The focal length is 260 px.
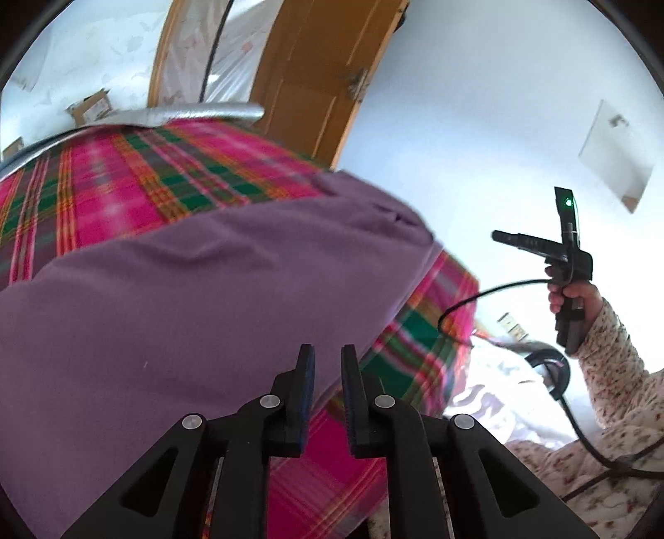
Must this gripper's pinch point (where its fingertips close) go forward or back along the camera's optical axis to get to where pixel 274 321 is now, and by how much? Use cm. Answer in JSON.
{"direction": "forward", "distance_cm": 5.8}

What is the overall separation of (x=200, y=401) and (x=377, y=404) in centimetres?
11.2

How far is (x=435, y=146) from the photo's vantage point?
44.24 inches

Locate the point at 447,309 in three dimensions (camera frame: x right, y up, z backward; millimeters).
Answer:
(136, -28, -278)

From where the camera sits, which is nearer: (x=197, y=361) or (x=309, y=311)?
(x=197, y=361)

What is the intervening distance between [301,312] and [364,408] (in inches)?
5.28

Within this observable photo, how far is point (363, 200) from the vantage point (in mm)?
370

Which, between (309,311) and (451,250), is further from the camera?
(451,250)

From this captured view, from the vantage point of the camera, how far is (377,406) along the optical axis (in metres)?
0.07

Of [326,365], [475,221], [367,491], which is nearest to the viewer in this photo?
[367,491]

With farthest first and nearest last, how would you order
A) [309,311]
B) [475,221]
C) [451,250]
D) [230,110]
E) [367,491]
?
[451,250], [475,221], [230,110], [309,311], [367,491]

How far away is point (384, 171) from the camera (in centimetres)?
134.7

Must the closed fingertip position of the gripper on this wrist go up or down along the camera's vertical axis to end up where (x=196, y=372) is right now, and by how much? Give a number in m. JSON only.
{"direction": "down", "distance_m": 0.020}

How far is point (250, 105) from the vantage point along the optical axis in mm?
597

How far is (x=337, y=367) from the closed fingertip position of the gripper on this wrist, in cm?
5.5

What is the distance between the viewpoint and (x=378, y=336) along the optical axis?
216 mm

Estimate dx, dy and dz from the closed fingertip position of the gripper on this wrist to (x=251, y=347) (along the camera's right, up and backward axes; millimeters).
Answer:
(-54, -8, -37)

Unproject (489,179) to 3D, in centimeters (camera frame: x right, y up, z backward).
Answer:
(80.4, 53.9, -103.9)

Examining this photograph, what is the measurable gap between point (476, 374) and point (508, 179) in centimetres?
103.6

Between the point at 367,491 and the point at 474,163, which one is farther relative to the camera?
the point at 474,163

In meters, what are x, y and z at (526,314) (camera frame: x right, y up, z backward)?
(1.147, -0.172, -1.174)

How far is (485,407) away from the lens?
15.00 inches

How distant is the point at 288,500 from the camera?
0.11 m

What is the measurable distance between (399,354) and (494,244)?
1.28 m

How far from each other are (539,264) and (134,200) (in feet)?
5.11

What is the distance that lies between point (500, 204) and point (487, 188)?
4.18 inches

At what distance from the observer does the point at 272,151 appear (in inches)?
17.95
